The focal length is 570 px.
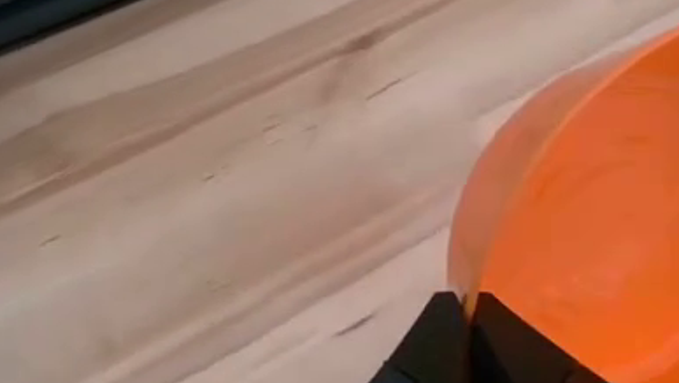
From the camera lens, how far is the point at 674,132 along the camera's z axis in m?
0.139

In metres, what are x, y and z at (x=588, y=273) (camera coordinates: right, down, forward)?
(0.068, 0.022, 0.147)

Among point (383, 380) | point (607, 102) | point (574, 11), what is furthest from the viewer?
point (574, 11)

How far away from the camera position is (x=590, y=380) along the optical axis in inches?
2.59

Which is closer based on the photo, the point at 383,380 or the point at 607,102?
the point at 383,380

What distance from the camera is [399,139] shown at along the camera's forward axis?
1.076ft

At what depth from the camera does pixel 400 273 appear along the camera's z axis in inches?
12.80

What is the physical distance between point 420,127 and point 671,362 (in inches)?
8.12

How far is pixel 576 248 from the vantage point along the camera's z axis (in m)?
0.145

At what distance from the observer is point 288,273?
12.41 inches

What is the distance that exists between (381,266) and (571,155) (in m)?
0.196

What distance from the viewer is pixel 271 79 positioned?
1.044ft

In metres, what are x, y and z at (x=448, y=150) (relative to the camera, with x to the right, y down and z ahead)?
(0.065, -0.024, 0.332)

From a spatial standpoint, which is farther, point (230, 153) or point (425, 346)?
point (230, 153)

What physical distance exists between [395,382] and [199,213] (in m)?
0.254

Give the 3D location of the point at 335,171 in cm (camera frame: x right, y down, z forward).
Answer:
(-0.1, -1.1, 32.2)

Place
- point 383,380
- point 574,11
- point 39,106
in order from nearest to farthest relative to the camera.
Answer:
point 383,380 → point 39,106 → point 574,11

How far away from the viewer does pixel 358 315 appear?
1.051ft

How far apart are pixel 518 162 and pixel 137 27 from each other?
0.838ft

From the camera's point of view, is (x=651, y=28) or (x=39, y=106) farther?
(x=651, y=28)

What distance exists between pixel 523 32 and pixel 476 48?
34 mm

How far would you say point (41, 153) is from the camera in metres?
0.299

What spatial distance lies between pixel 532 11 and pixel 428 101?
90 millimetres
